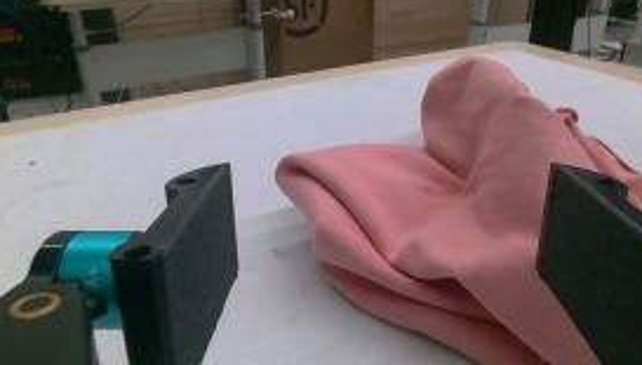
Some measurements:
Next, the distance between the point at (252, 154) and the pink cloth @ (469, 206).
0.159 m
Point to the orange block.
I don't see any orange block in this image.
